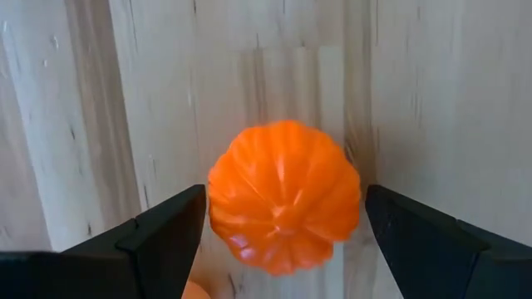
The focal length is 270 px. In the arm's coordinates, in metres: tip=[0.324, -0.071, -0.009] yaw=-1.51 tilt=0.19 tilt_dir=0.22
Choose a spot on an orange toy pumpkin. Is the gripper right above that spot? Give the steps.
Orange toy pumpkin: at (285, 181)
Where the gripper would land: (292, 199)
Offset right in the picture ≈ -0.003 m
Offset up in the picture ≈ 0.015 m
Picture right, in the arm's axes = (cos(yaw), sin(yaw)) = (cos(-1.51), sin(-1.51)) = (0.061, -0.998)
Picture up, in the arm's axes = (-sin(yaw), cos(yaw)) = (0.998, 0.061)
Move = offset right · picture right + offset up · picture up = -0.003 · (0.061, -0.998) + 0.015 · (0.998, 0.061) = (0.015, 0.004) m
Target = tip + move = (0.324, -0.071) + (0.015, 0.004) = (0.339, -0.067) m
Length of the move = √(0.015² + 0.004²) = 0.016 m
Lined up (within 0.02 m)? 0.016 < 0.02, so yes
